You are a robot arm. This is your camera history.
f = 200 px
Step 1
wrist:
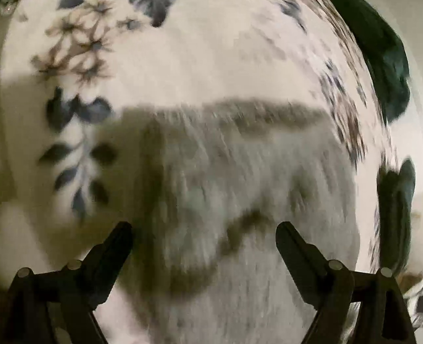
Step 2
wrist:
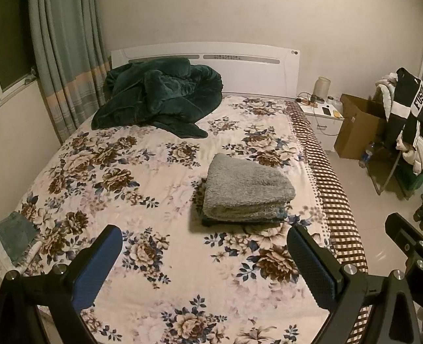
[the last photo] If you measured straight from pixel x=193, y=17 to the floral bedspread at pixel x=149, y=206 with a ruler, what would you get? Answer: Approximately 1.524 metres.
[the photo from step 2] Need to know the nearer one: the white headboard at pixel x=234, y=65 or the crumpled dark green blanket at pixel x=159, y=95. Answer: The crumpled dark green blanket.
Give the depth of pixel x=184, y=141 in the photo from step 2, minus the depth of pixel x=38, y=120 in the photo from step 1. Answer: 1.049 metres.
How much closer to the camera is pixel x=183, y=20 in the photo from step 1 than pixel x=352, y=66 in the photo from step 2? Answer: 1.276 metres.
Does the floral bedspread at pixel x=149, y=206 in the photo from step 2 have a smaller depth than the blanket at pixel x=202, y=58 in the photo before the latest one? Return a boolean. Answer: False
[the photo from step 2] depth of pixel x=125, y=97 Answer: Approximately 1.193 metres.
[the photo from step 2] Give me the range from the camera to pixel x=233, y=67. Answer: Approximately 1.568 metres.
